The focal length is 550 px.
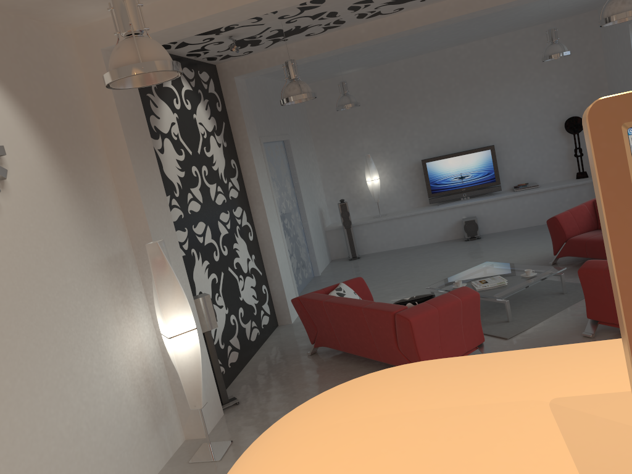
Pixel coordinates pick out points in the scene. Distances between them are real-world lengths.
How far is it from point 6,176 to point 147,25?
1.58 m

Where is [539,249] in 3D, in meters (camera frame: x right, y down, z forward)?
(3.41, 0.18, 8.36)

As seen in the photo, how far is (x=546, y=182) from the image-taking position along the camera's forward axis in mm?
10339

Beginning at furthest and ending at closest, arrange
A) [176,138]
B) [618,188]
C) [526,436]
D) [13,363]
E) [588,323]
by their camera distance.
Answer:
[176,138] → [588,323] → [13,363] → [526,436] → [618,188]

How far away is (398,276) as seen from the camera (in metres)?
8.57

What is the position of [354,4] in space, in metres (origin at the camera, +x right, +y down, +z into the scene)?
(0.38, -2.30, 5.41)

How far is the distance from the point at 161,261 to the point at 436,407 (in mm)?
3523

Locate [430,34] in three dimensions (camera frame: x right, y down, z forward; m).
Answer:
(1.72, -3.05, 8.22)

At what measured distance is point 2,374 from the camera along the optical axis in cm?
310

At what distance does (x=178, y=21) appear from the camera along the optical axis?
4.03 metres

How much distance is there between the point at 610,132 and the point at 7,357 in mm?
3491

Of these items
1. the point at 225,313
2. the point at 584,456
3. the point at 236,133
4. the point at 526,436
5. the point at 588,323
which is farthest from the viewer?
the point at 236,133

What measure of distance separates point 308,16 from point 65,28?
2.35 m

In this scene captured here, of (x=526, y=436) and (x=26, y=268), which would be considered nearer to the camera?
(x=526, y=436)

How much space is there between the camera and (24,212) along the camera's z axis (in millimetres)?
3460

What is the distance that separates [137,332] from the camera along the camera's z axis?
4382 mm

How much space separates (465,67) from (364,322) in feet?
22.9

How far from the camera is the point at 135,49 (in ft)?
8.38

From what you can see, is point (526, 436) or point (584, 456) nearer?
point (584, 456)

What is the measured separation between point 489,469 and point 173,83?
5.63 meters

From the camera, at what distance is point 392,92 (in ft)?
34.9

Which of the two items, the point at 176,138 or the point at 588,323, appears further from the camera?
the point at 176,138

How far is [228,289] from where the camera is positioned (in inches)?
241
